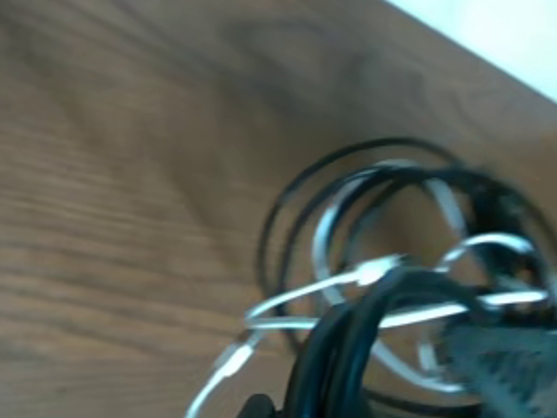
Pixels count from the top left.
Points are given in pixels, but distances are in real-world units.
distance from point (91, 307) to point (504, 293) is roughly 24.1 cm
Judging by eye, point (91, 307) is 36.5 cm from the camera.
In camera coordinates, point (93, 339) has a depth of 36.3 cm.
